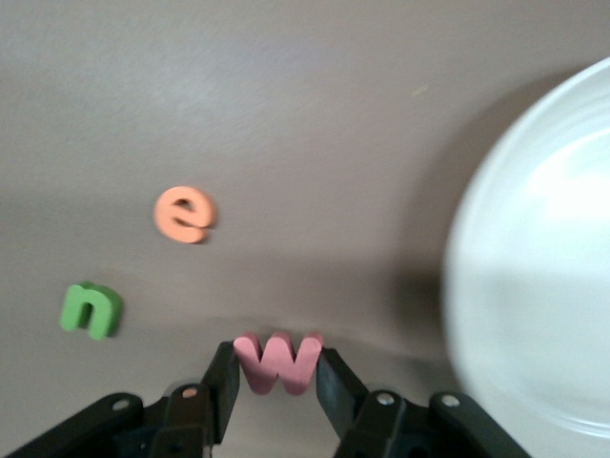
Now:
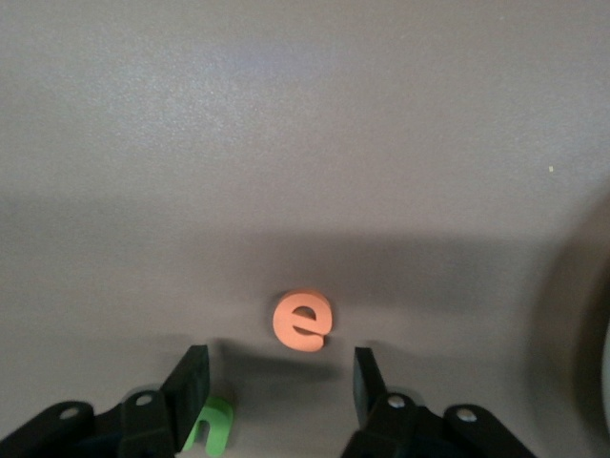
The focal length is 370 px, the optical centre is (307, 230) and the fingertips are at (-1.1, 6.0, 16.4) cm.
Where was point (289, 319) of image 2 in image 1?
[168, 209]
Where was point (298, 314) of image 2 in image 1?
[179, 206]
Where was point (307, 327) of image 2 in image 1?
[185, 219]
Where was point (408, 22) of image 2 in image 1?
out of view
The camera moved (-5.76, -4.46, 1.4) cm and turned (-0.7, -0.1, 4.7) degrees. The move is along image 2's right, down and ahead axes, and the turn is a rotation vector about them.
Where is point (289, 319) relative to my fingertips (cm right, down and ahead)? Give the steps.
In image 1: (168, 209)
Lens distortion: small
With the camera's turn undone = (168, 209) rotated by (0.7, 0.1, -4.7) degrees = (167, 216)
Shift in x = 167 - 289 = -122 px
Pixels from centre = 167 - 307 = -140 px
Depth = (focal length * move right - pixels from centre * move ahead) / shift = (370 * (-5.76) - (-140) * 1.4) / (-122) = (-2131.2 - (-196)) / (-122) = -1935.2 / (-122) = 15.9 cm
Right of the camera = (x - centre x) * depth / focal length = (289 - 307) * 15.9 / 370 = -0.8 cm
Down from the camera = (y - centre y) * depth / focal length = (319 - 230) * 15.9 / 370 = 3.8 cm
From the fingertips = (right, down, depth) - fingertips = (-0.8, 3.8, 15.9) - (-1.1, 6.0, 16.4) = (0.3, -2.2, -0.5) cm
If I closed now, would that point be between the fingertips? no
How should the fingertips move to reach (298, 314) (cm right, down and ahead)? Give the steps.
In image 1: (179, 206)
Lens distortion: small
With the camera's turn undone = (179, 206) rotated by (0.7, 0.1, -4.7) degrees = (178, 212)
Shift in x = 178 - 298 = -120 px
Pixels from centre = 178 - 307 = -129 px
Depth = (focal length * move right - pixels from centre * move ahead) / shift = (370 * (-5.76) - (-129) * 1.4) / (-120) = (-2131.2 - (-180.6)) / (-120) = -1950.6 / (-120) = 16.3 cm
Right of the camera = (x - centre x) * depth / focal length = (298 - 307) * 16.3 / 370 = -0.4 cm
Down from the camera = (y - centre y) * depth / focal length = (314 - 230) * 16.3 / 370 = 3.7 cm
From the fingertips = (right, down, depth) - fingertips = (-0.4, 3.7, 16.3) - (-1.1, 6.0, 16.4) = (0.7, -2.3, -0.1) cm
If I closed now, would that point be between the fingertips? no
